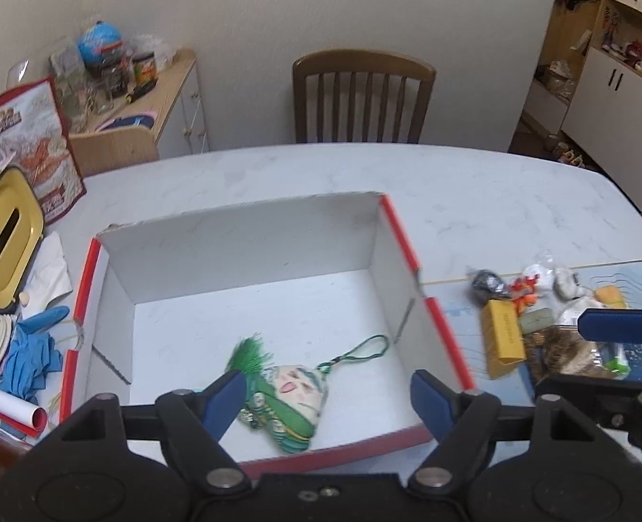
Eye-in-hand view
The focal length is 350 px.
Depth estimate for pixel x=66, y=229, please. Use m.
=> 0.440 m
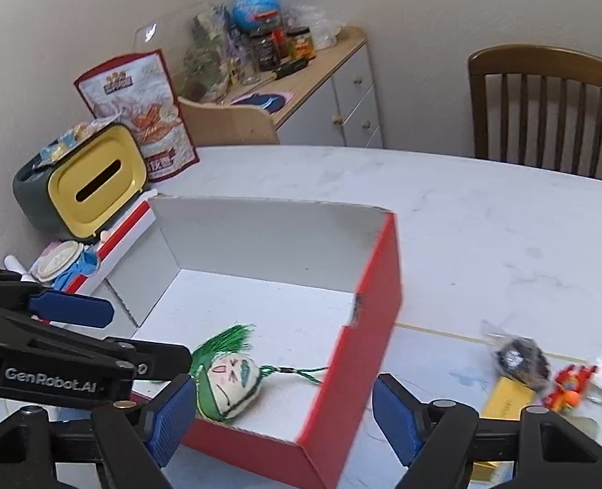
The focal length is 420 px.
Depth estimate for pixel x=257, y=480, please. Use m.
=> 0.309 m
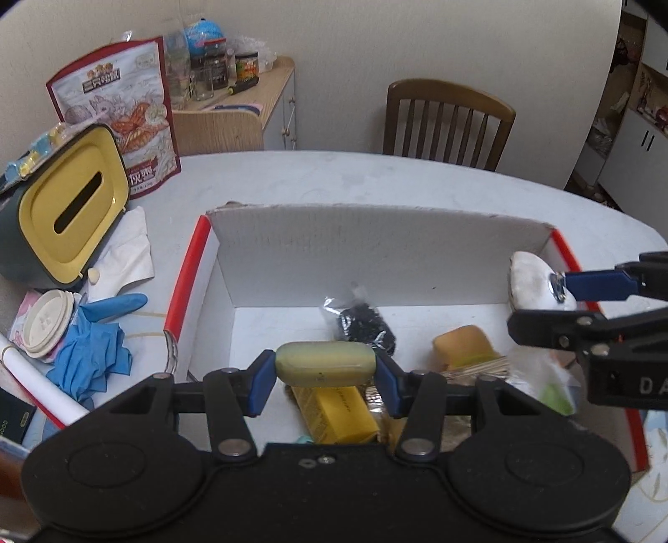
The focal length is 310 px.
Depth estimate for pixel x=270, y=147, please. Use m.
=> 0.542 m
